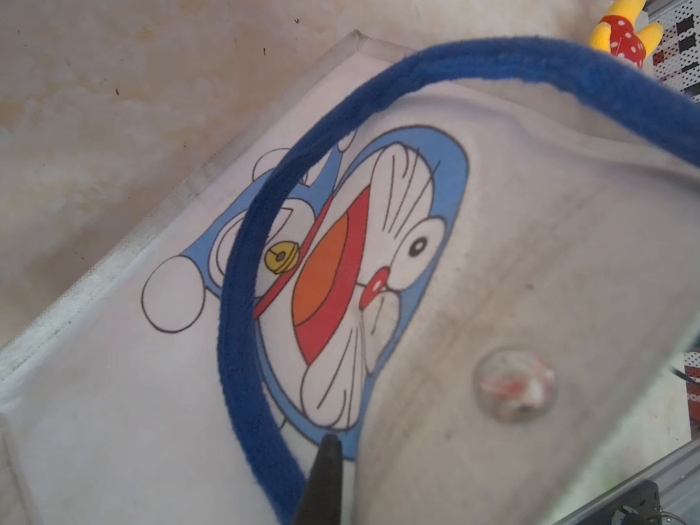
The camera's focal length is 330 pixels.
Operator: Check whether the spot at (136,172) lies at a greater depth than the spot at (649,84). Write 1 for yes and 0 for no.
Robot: 1
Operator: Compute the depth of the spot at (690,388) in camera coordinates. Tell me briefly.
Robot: I'd estimate 63.8 cm.
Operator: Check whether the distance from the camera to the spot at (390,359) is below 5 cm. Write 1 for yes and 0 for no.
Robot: 0
